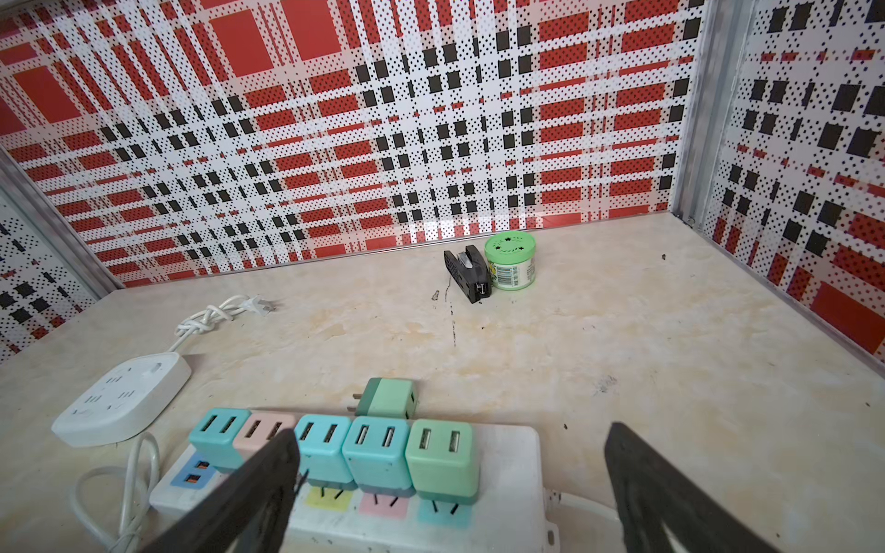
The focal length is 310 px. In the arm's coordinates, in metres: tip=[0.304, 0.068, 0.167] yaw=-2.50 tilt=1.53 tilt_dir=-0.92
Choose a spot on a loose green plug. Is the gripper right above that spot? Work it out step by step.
Loose green plug: at (387, 400)
Going straight down, the gripper lands: below the image
Error right in the image ~ -0.076 m
Error up in the image ~ 0.132 m
Image right, in the arm's axes = (cos(yaw), sin(yaw)) = (cos(-2.50), sin(-2.50)) = (-0.801, -0.598)
Image up, in the arm's axes = (-sin(yaw), cos(yaw)) = (0.598, -0.801)
Move = error right * image right + error up * image up = -0.076 * (-0.801, -0.598) + 0.132 * (0.598, -0.801) = (0.140, -0.060) m
New position = tip + move = (0.304, 0.068) + (0.140, -0.060) = (0.444, 0.008) m
Distance to move = sqrt(0.140**2 + (-0.060)**2) = 0.152 m
Lined up (within 0.02 m)? 0.152 >= 0.02, so no
